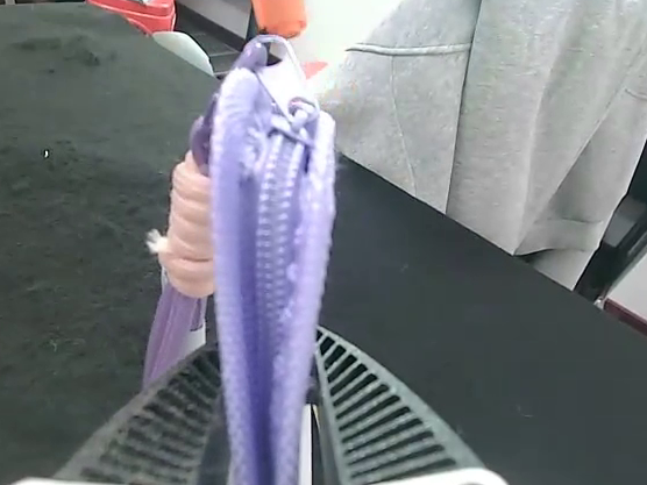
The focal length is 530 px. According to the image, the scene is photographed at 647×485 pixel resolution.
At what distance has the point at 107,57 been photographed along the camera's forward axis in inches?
22.66

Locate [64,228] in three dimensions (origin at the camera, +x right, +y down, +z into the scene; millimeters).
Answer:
(-182, -10, 366)

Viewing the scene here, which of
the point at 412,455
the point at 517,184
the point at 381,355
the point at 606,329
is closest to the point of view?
the point at 412,455

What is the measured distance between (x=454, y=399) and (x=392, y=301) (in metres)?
0.09

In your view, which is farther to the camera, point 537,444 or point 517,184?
point 517,184

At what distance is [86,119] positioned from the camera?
1.565 feet

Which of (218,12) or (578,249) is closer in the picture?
(578,249)

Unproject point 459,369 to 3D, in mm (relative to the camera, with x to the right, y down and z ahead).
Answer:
(93, 87, 364)

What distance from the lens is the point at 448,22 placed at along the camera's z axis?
46.2cm

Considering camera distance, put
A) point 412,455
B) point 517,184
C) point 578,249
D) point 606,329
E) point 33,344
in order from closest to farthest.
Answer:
point 412,455, point 33,344, point 606,329, point 517,184, point 578,249

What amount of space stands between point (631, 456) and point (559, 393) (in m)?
0.06

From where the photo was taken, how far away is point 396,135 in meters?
0.52

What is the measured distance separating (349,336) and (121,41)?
0.47 meters

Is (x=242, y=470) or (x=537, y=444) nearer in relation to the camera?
(x=242, y=470)

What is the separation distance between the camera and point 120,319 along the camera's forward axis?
0.32m

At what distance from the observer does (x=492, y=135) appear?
50.7cm

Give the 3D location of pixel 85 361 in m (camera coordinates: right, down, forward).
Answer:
(-0.134, 0.067, 0.294)

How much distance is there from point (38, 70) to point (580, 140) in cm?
57.2

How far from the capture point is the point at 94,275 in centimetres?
34.2

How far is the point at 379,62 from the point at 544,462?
36.3cm

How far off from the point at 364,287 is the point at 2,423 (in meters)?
0.24

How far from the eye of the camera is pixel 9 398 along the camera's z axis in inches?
10.48

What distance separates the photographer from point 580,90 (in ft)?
1.75
